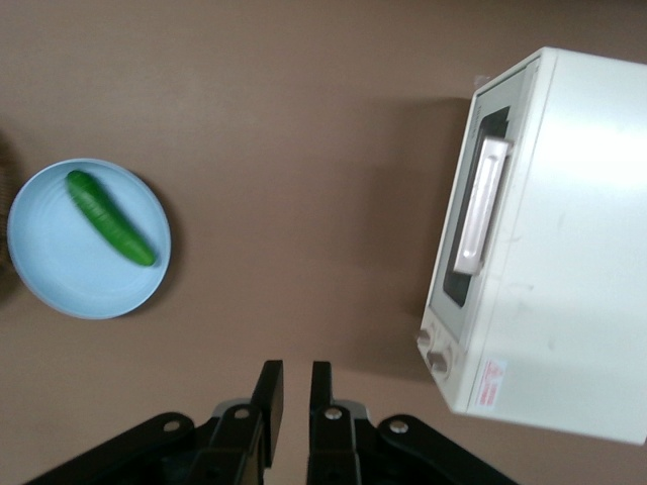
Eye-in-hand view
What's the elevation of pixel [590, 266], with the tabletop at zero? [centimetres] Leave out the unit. 20.9
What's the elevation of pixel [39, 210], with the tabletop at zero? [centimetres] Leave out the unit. 1.6
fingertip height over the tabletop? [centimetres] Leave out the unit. 42.3
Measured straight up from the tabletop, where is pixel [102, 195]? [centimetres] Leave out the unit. 3.1
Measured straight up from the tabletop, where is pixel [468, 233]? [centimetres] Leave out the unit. 18.7
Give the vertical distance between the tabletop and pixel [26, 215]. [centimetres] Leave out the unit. 2.2
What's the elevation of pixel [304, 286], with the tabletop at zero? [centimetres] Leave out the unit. 0.0
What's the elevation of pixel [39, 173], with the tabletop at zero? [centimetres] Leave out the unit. 3.0
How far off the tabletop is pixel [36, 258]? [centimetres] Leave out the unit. 1.9
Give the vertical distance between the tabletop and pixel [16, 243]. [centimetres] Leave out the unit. 2.8
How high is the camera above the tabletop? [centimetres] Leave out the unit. 56.8
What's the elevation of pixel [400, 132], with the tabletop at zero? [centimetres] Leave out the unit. 0.0
